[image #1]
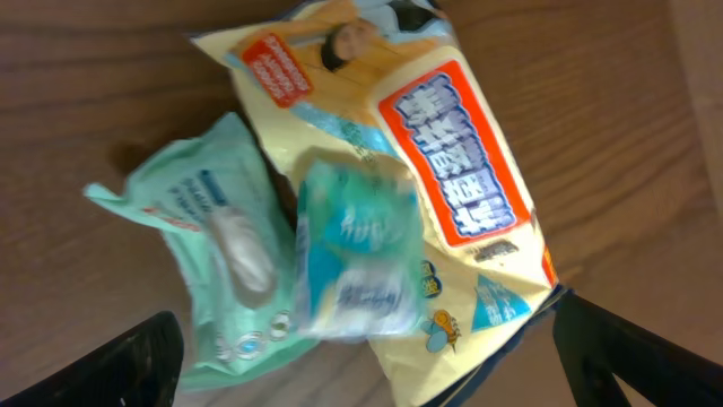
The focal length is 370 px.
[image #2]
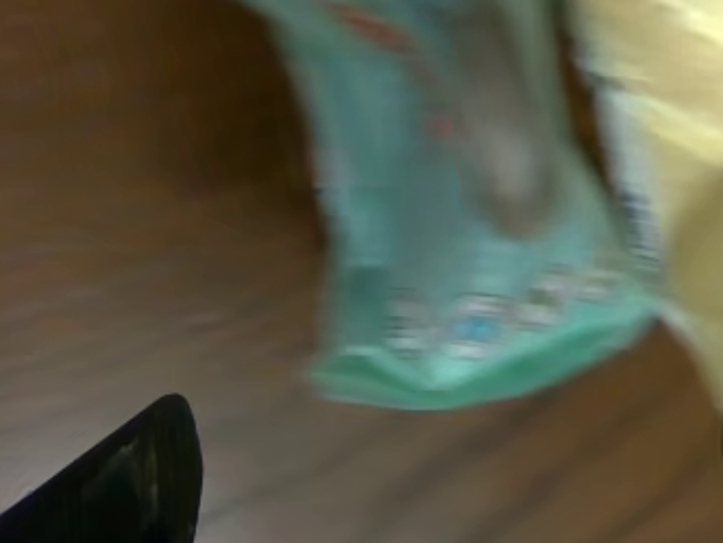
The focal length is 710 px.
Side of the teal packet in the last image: right.
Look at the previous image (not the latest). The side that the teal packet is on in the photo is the left.
